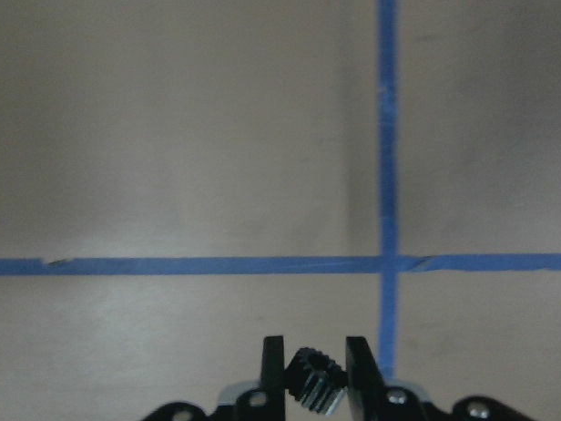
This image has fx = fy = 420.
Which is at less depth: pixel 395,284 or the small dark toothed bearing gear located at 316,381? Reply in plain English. That's the small dark toothed bearing gear located at 316,381.
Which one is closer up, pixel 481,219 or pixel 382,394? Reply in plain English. pixel 382,394
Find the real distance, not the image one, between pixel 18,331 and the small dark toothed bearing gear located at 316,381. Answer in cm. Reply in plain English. Around 18 centimetres.
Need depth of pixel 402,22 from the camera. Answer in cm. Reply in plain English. The depth is 21 centimetres.
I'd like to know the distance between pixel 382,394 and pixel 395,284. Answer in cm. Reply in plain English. Best guess: 12 centimetres.
